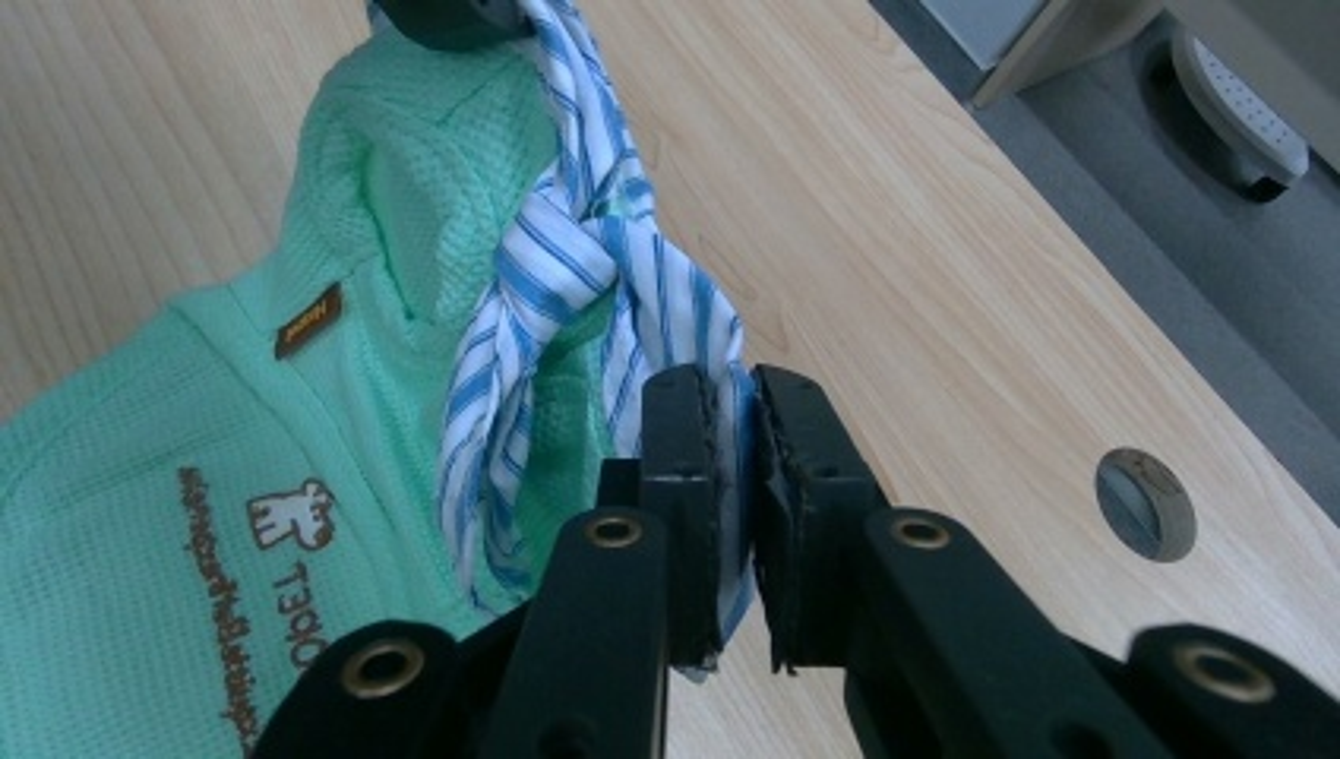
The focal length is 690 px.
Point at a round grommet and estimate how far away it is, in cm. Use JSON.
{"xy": [1148, 504], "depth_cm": 28.4}
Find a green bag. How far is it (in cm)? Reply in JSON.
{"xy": [172, 460], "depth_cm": 19.9}
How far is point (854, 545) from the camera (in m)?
0.075
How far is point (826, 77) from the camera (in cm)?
34.7
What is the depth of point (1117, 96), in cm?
134.7
